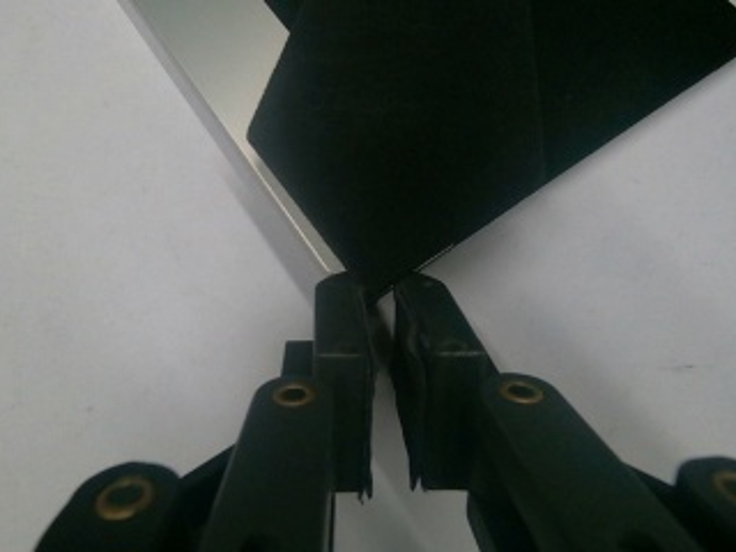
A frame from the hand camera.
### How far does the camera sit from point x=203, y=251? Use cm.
The depth is 11.7 centimeters.

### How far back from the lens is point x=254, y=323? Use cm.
11.3 centimeters or so.

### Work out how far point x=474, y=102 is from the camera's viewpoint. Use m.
Its depth is about 0.130 meters.

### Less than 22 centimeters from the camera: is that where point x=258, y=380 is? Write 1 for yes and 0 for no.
1

